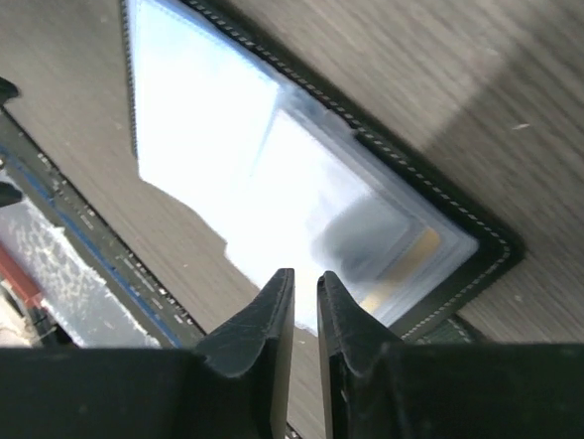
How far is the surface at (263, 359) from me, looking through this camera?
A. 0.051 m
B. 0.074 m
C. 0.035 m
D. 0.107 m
B.
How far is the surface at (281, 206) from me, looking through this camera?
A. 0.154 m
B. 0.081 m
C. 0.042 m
A.
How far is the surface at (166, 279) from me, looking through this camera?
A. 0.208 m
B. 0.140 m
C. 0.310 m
C.
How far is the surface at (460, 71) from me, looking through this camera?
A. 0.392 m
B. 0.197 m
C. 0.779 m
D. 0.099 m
D.
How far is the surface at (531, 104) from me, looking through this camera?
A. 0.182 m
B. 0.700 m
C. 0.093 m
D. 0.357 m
C.
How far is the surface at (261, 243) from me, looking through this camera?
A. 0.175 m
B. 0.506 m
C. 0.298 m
A.
